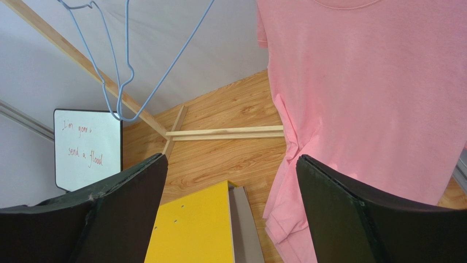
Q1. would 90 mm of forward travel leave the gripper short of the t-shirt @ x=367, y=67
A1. Yes

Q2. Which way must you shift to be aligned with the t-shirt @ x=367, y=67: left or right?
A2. right

